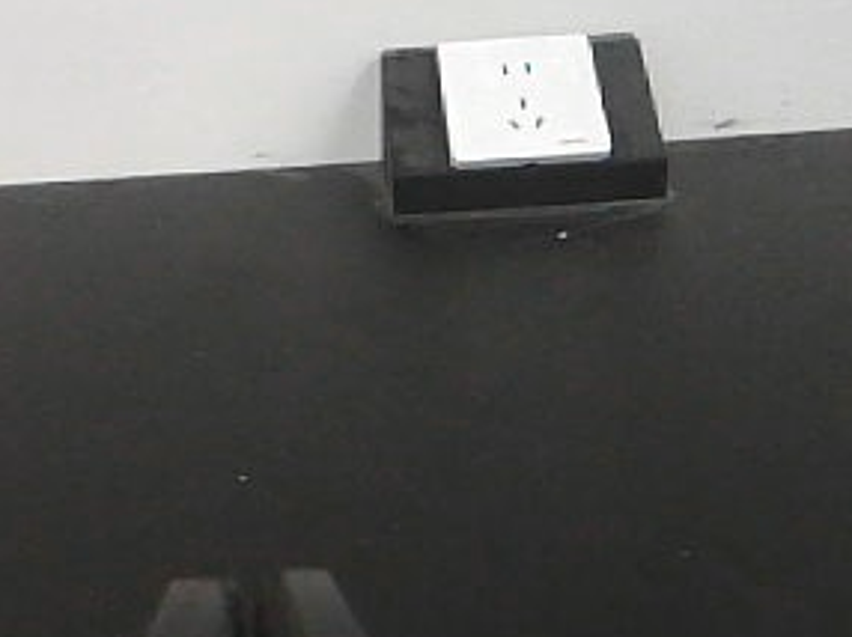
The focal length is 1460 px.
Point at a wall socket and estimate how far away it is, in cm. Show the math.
Location: (522, 96)
Edges: (444, 105), (599, 95)
Span in pixels = √((599 − 444)² + (105 − 95)²) = 155 px
Real span ≈ 8.4 cm
Distance from the camera = focal length × real span / span in pixels = 1460 × 8.4 / 155 = 79.1 cm
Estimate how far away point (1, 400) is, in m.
0.629
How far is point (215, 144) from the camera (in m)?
0.867
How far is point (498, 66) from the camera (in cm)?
81.4
